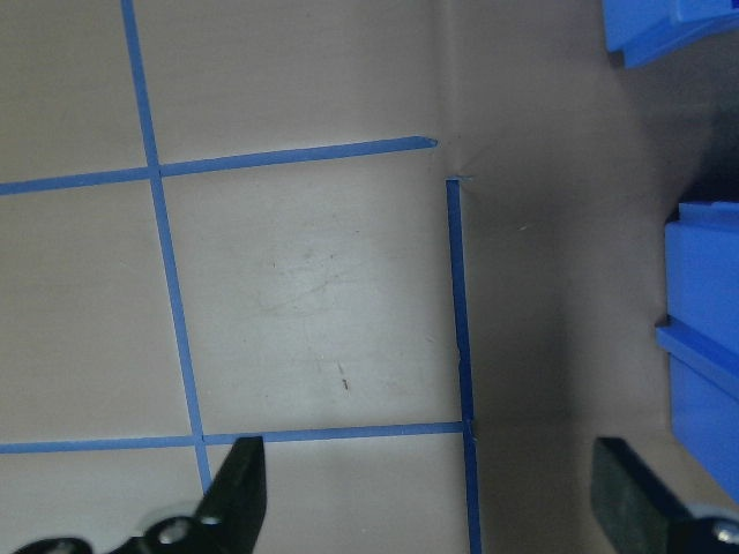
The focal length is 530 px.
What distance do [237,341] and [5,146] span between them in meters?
0.252

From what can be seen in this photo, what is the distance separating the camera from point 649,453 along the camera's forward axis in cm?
44.2

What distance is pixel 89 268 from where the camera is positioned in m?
0.458

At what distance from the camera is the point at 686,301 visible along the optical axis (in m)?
0.384

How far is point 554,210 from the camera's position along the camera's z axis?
0.413m

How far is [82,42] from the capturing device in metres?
0.423

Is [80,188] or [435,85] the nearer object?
[435,85]

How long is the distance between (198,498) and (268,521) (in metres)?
0.068

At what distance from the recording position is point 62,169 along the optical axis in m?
0.444

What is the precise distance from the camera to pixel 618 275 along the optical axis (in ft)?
1.371

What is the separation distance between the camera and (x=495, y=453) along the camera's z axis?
1.492ft

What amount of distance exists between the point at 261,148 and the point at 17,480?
0.395 meters

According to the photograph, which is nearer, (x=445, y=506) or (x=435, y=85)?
(x=435, y=85)

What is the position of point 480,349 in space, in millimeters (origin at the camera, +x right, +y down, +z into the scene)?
(88, 59, 439)

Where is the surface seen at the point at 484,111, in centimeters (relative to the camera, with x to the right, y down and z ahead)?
(8.3, -12.6, 40.5)

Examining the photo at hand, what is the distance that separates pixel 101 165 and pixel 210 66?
0.124m

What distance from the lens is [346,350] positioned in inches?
17.73

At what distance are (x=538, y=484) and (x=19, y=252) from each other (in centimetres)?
49.0

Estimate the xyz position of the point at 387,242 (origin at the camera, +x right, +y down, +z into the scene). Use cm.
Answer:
(1.1, -2.8, 43.0)

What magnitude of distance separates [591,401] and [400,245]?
20.3 centimetres
